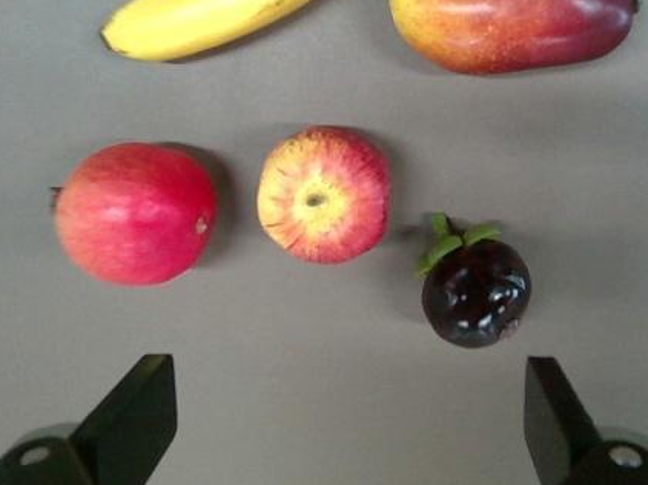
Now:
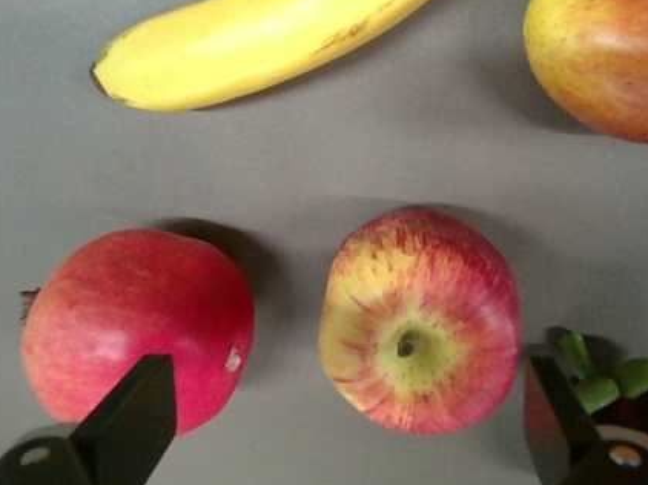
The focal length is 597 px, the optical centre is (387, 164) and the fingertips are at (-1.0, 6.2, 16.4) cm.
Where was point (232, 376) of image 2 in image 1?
[200, 237]
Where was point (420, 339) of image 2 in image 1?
[322, 197]
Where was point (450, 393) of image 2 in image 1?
[341, 230]
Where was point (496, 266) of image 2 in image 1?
[372, 151]
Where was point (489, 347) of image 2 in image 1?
[364, 198]
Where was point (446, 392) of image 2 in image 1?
[338, 229]
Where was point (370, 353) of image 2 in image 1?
[289, 204]
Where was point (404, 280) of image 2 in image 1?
[310, 155]
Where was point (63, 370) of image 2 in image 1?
[88, 221]
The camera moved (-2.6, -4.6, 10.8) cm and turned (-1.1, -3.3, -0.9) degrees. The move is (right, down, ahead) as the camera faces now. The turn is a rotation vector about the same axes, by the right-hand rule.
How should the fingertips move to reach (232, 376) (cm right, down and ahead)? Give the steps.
Same point in image 1: (200, 237)
Lens distortion: small
Corrected for the turn = (200, 237) rotated by (1.1, 3.3, 0.9) degrees = (236, 222)
Parallax in y = 222 - 376 = -154 px
Pixels from centre = 222 - 164 = 58 px
Depth = (focal length * move down - pixels from centre * move ahead) / parallax = (597 * (-4.6) - 58 * 10.8) / (-154) = (-2746.2 - 626.4) / (-154) = -3372.6 / (-154) = 21.9 cm
Right of the camera = (x - centre x) * depth / focal length = (232 - 387) * 21.9 / 597 = -5.7 cm
Down from the camera = (y - centre y) * depth / focal length = (376 - 164) * 21.9 / 597 = 7.8 cm
From the fingertips = (right, down, depth) - fingertips = (-5.7, 7.8, 21.9) - (-1.0, 6.2, 16.4) = (-4.7, 1.6, 5.5) cm
Between the fingers? no
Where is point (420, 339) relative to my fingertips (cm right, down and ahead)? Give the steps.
Same point in image 1: (322, 197)
Lens distortion: small
Corrected for the turn = (322, 197) rotated by (1.1, 3.3, 0.9) degrees = (356, 185)
Parallax in y = 185 - 339 = -154 px
Pixels from centre = 185 - 164 = 21 px
Depth = (focal length * move down - pixels from centre * move ahead) / parallax = (597 * (-4.6) - 21 * 10.8) / (-154) = (-2746.2 - 226.8) / (-154) = -2973 / (-154) = 19.3 cm
Right of the camera = (x - centre x) * depth / focal length = (420 - 387) * 19.3 / 597 = 1.1 cm
Down from the camera = (y - centre y) * depth / focal length = (339 - 164) * 19.3 / 597 = 5.7 cm
From the fingertips = (right, down, depth) - fingertips = (1.1, 5.7, 19.3) - (-1.0, 6.2, 16.4) = (2.1, -0.5, 2.9) cm
Between the fingers? no
